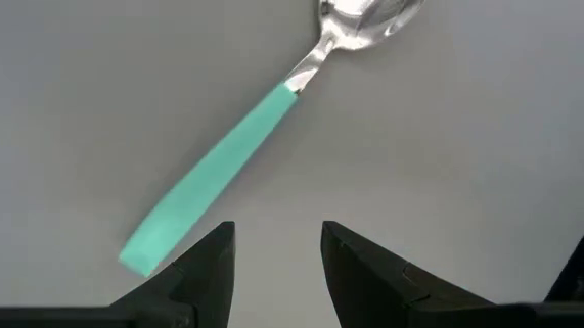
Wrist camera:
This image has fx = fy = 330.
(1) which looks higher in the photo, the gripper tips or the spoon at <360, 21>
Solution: The spoon at <360, 21>.
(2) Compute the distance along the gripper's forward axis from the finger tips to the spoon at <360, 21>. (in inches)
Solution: Approximately 2.8 in.
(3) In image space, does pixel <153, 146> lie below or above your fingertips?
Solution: Above.
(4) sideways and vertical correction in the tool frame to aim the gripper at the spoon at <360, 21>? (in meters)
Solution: Right 0.037 m, up 0.071 m.
